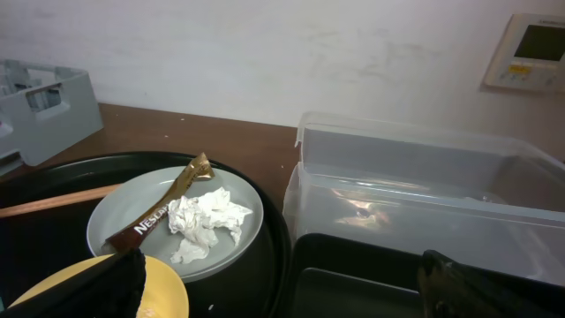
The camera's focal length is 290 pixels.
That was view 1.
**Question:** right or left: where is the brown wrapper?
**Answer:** left

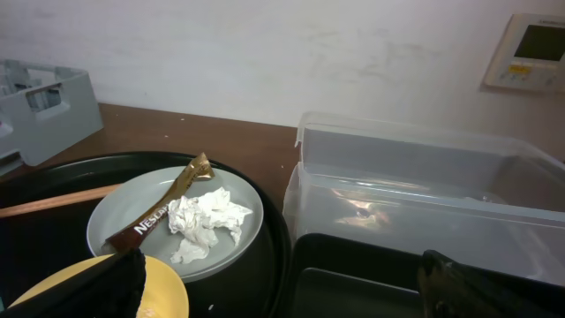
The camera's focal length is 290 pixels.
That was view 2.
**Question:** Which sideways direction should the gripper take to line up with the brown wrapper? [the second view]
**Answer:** left

